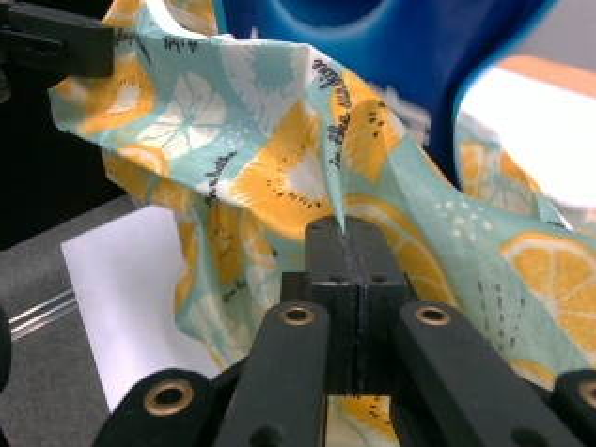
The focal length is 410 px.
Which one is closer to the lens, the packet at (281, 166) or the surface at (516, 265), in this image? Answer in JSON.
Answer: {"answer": "surface at (516, 265)"}
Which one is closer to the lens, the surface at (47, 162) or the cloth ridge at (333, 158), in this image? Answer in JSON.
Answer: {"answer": "cloth ridge at (333, 158)"}
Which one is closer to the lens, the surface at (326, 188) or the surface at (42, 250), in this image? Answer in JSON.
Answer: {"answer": "surface at (326, 188)"}
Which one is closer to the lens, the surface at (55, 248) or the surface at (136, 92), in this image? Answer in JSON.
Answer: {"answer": "surface at (136, 92)"}
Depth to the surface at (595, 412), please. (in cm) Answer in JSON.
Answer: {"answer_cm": 4.9}
